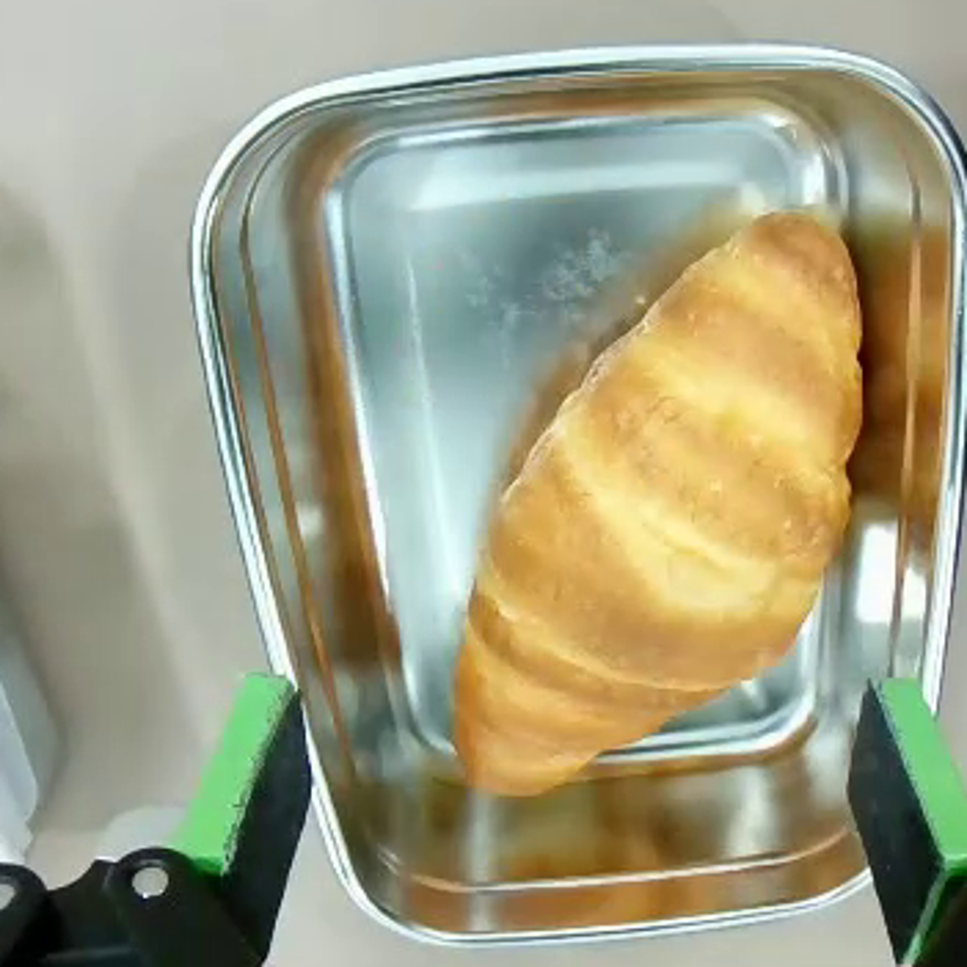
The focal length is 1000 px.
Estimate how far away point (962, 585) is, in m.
0.242
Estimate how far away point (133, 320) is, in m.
0.209
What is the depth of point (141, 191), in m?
0.198
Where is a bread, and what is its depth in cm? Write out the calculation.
Location: (662, 500)
Edges: (539, 436), (813, 605)
Span in the image = √((813 - 539)² + (605 - 436)²) = 322 px
Actual span ≈ 6.3 cm
Distance = focal length × actual span / span in the image = 1000 × 6.3 / 322 = 19.6 cm
